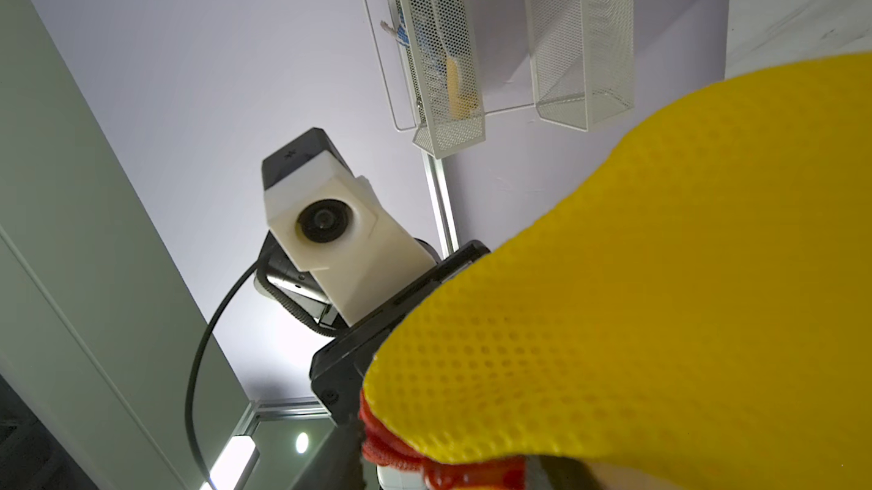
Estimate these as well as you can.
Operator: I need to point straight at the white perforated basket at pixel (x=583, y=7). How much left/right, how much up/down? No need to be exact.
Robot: Right by 13 centimetres and up by 8 centimetres.
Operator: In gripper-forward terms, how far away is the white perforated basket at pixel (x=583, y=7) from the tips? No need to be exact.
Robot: Approx. 37 centimetres.
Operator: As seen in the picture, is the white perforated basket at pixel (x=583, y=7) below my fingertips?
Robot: No.
